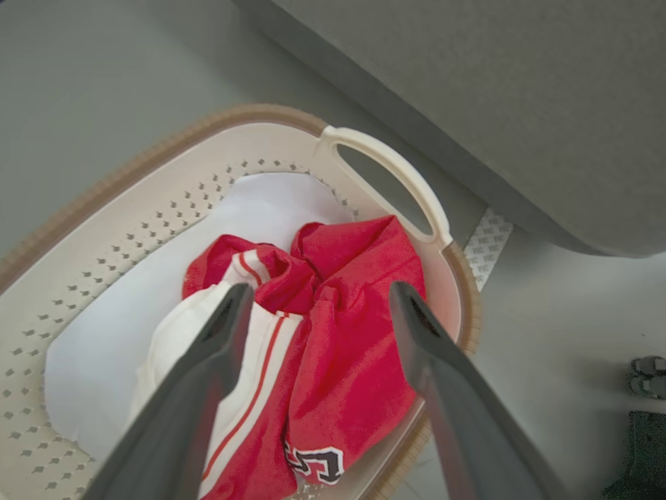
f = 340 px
Tell me the distance between the camera and point (590, 479). Use cm. Digits only.
Answer: 37.3
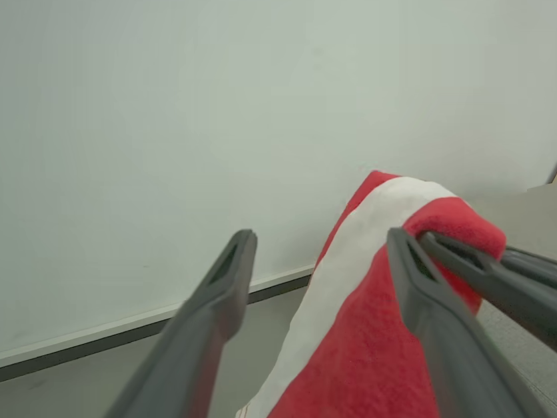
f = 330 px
Tell me the distance between the camera and point (264, 17). Use cm. Digits only.
Answer: 53.5
